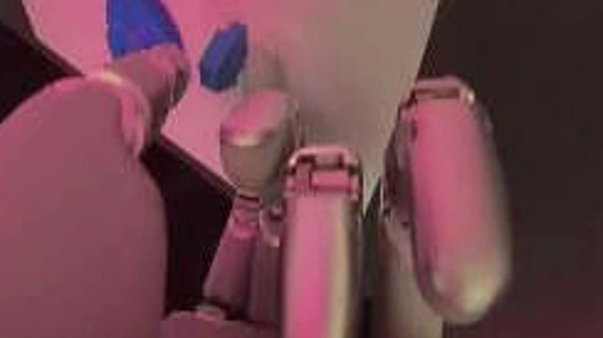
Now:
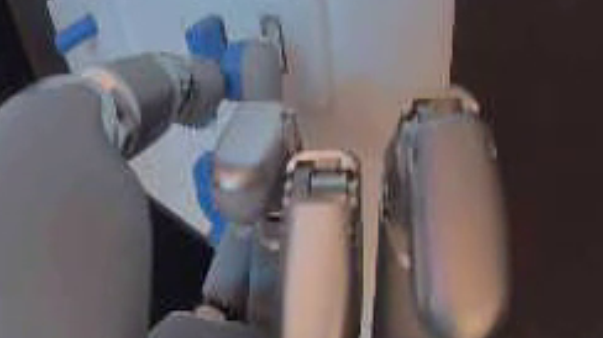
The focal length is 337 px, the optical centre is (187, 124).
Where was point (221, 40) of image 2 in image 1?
out of view
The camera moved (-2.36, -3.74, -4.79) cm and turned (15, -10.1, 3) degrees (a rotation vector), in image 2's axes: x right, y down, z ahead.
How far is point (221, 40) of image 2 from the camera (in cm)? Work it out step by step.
Same point in image 1: out of view, so can't triangulate
Depth by eye ≈ 17.8 cm
